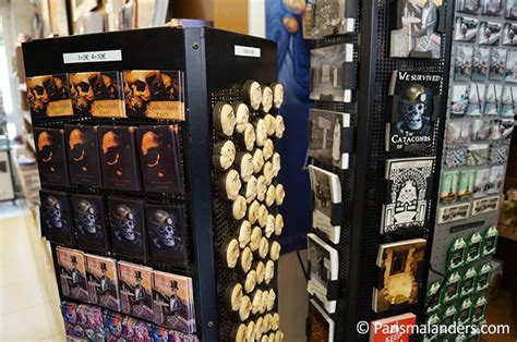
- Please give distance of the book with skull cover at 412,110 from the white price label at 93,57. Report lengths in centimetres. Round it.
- 55 centimetres
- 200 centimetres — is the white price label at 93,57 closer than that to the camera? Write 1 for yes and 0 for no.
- 1
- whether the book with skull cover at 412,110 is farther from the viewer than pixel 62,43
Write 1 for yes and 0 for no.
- 1
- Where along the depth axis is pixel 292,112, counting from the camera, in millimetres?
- 1197 millimetres
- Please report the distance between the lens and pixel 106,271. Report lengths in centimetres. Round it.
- 85 centimetres
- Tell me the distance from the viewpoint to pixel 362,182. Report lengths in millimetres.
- 953 millimetres
